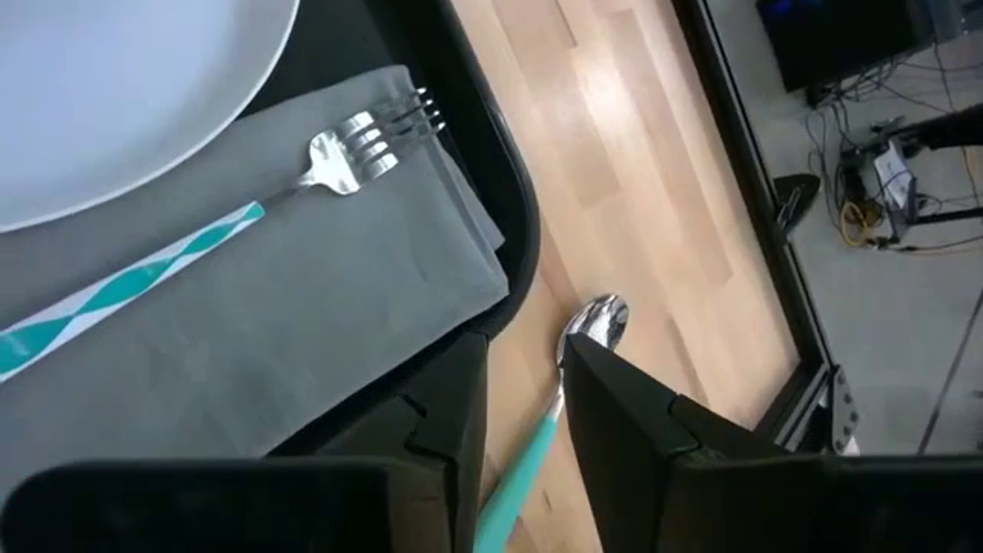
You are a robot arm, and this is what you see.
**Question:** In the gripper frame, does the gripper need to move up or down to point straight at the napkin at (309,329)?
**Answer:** In the gripper's own frame, pointing straight at the napkin at (309,329) requires the gripper to move down.

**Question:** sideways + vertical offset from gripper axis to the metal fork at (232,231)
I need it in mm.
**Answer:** The planar move that aligns the end effector with the metal fork at (232,231) is 109 mm to the left and 4 mm up.

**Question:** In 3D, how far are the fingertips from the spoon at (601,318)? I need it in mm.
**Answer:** From the end effector fingertips to the spoon at (601,318) it is 196 mm.

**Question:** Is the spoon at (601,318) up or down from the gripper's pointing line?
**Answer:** In gripper coordinates, the vertical direction toward the spoon at (601,318) is down.

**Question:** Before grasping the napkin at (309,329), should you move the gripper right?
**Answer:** No.

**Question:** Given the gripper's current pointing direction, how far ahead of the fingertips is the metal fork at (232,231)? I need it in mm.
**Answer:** Looking down the gripper's axis, the fingertips are behind the metal fork at (232,231) by 89 mm.

